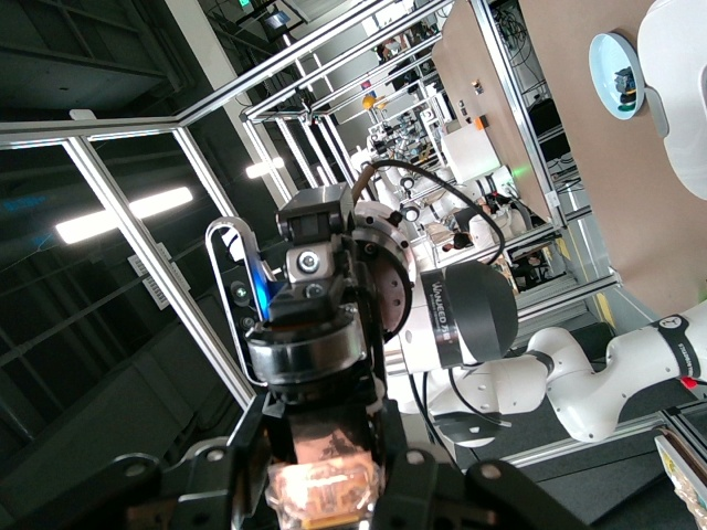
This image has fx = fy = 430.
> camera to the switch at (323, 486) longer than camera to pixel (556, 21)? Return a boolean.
false
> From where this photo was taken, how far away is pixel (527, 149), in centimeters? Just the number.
198
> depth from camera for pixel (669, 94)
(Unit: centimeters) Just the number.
48
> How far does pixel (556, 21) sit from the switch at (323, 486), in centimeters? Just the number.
128
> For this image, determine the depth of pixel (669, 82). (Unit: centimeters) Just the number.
48
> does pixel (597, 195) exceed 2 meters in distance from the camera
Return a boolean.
false
